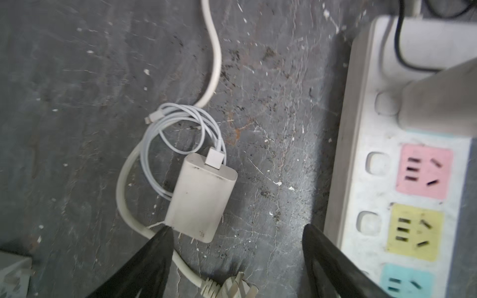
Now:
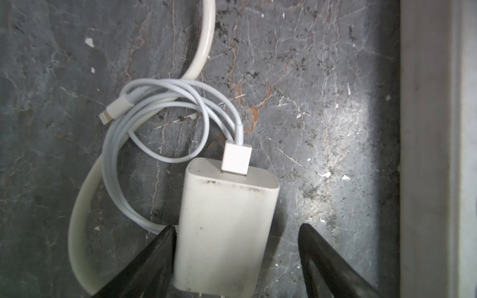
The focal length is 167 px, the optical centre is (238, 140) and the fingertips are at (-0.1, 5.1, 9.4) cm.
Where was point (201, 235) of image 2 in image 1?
[185, 197]
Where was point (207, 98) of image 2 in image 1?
[206, 119]
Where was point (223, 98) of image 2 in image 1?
[213, 122]
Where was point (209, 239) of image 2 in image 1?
[189, 200]
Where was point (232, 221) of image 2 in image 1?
[204, 193]
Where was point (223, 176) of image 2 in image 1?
[205, 166]
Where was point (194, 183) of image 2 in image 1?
[187, 166]
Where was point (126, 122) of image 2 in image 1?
[159, 125]
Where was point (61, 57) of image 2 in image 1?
[129, 78]
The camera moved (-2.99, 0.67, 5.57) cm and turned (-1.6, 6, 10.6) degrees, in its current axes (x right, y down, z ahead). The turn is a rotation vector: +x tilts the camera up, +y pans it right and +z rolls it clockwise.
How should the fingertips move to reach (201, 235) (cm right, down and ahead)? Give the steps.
Same point in image 1: (185, 197)
Lens distortion: small
With the camera's turn undone = (185, 197) rotated by (1.6, -6, -10.6) degrees = (177, 204)
Shift in y = 204 - 235 = -31 px
Pixels from centre = 204 - 140 = 64 px
Depth = (focal length * move down - pixels from centre * move ahead) / shift = (167 * 0.67 - 64 * 5.57) / (-31) = (111.89 - 356.48) / (-31) = -244.59 / (-31) = 7.9 cm
Right of the camera: about -1.8 cm
Down from the camera: about 4.2 cm
From the fingertips = (right, down, depth) - fingertips = (-1.8, 4.2, 7.9) - (-0.1, 5.1, 9.4) = (-1.7, -0.9, -1.5) cm
Between the fingers? maybe
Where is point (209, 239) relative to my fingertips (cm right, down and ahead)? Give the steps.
Same point in image 1: (189, 200)
Lens distortion: small
With the camera's turn undone = (189, 200) rotated by (1.6, -6, -10.6) degrees = (182, 206)
Shift in y = 206 - 239 = -33 px
Pixels from centre = 206 - 140 = 66 px
Depth = (focal length * move down - pixels from centre * move ahead) / shift = (167 * 0.67 - 66 * 5.57) / (-33) = (111.89 - 367.62) / (-33) = -255.73 / (-33) = 7.7 cm
Right of the camera: about -1.4 cm
Down from the camera: about 4.3 cm
From the fingertips = (right, down, depth) - fingertips = (-1.4, 4.3, 7.7) - (-0.1, 5.1, 9.4) = (-1.3, -0.8, -1.7) cm
Between the fingers? maybe
